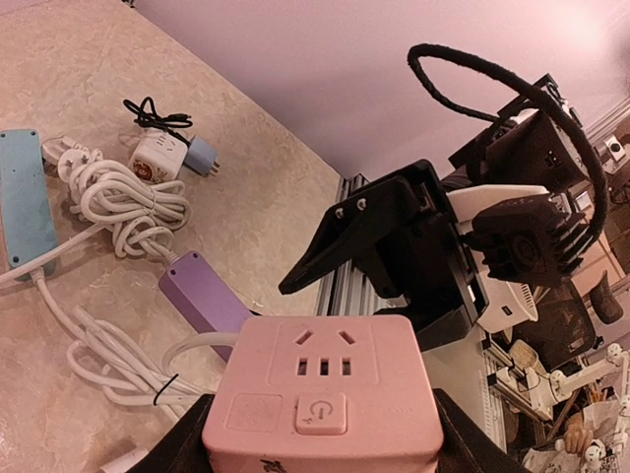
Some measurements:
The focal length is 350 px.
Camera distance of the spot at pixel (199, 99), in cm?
Roughly 56.3 centimeters.
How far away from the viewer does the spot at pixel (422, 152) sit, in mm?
Roughly 769 millimeters.
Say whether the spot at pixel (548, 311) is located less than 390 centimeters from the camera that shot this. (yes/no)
Yes.
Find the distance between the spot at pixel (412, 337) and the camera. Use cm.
Roughly 10.5 centimeters.
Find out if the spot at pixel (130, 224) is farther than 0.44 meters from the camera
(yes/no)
No.
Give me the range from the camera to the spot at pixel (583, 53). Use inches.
Roughly 20.9 inches.
